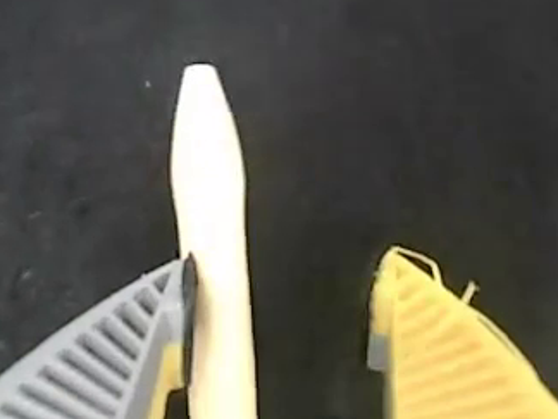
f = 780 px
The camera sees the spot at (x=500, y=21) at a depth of 141 millimetres.
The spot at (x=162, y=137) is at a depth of 130 millimetres.
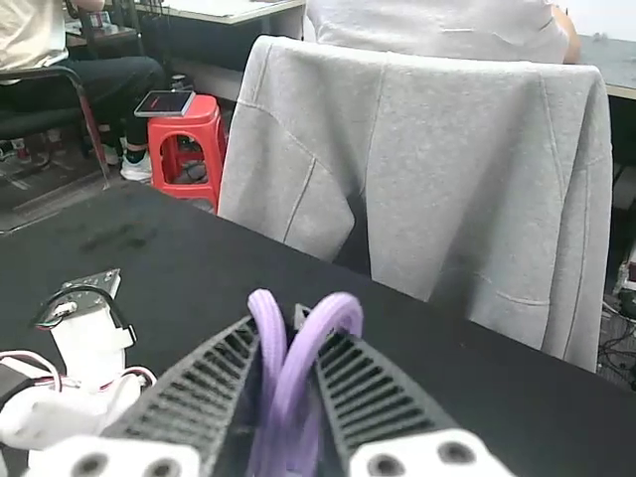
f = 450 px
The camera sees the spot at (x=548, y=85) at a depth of 564 millimetres.
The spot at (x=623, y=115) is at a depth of 1512 millimetres.
